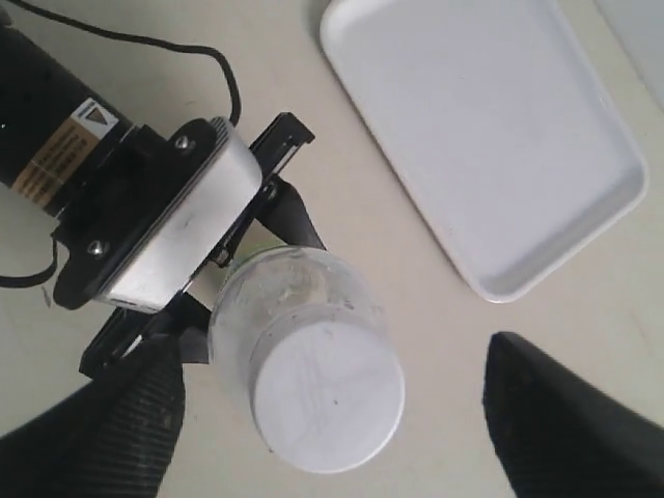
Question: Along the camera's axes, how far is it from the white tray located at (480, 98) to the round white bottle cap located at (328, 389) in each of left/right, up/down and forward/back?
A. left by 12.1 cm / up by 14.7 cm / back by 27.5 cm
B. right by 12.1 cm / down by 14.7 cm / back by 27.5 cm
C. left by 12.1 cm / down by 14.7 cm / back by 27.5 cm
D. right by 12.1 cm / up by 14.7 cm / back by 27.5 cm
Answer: C

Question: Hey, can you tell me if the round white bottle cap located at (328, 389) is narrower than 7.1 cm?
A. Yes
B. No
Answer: A

